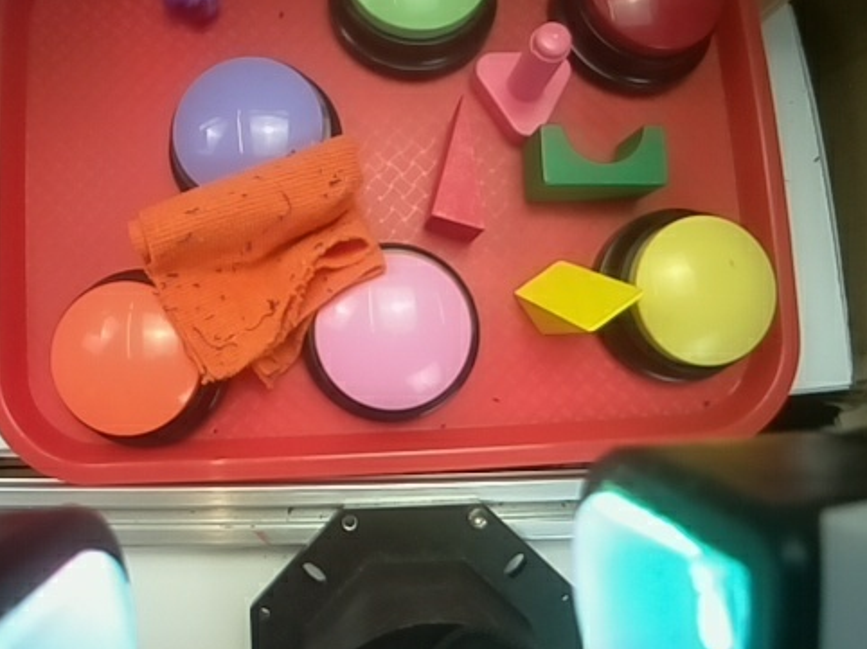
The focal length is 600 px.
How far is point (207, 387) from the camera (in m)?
0.28
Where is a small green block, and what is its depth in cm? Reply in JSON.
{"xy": [558, 175], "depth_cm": 27.5}
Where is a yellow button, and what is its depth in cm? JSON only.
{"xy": [702, 270], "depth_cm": 26.4}
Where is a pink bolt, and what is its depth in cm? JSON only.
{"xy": [551, 44], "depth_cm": 25.7}
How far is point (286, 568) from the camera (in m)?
0.27
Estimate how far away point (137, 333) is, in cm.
26.8
